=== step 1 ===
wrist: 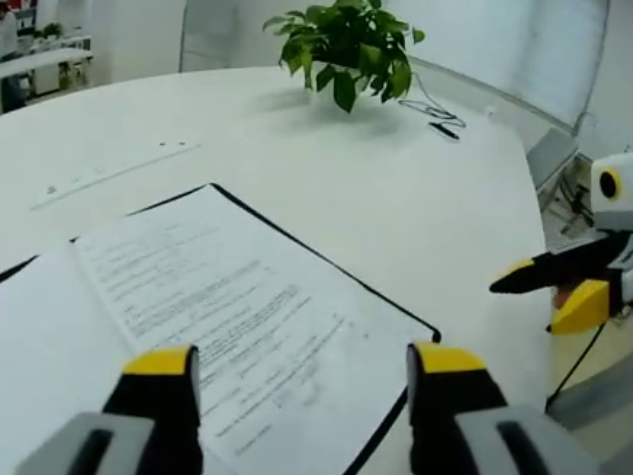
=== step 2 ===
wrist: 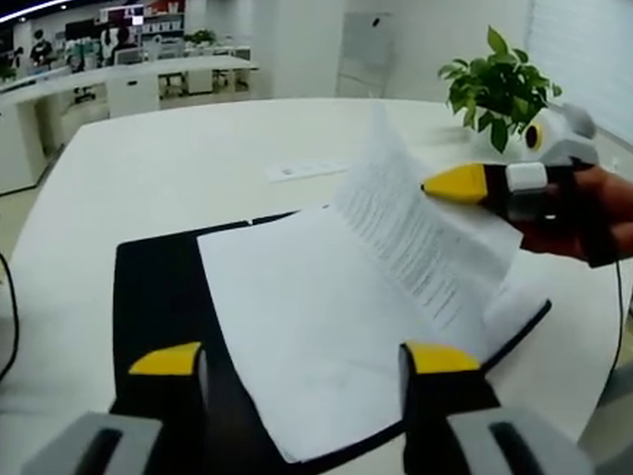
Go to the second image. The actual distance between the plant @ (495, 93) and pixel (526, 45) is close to 73.9 inches.
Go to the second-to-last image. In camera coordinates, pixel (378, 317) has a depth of 9.9 inches.
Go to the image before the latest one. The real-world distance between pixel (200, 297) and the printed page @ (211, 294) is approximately 0.4 inches.
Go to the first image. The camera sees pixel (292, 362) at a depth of 8.1 inches.
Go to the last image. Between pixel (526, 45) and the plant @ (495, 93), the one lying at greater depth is pixel (526, 45).
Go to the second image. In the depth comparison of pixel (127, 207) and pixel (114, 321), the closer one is pixel (114, 321).
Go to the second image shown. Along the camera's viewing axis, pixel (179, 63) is 85.2 inches out.
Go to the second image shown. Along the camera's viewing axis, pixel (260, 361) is 9.8 inches out.
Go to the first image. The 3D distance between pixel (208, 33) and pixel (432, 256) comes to 134.2 inches.
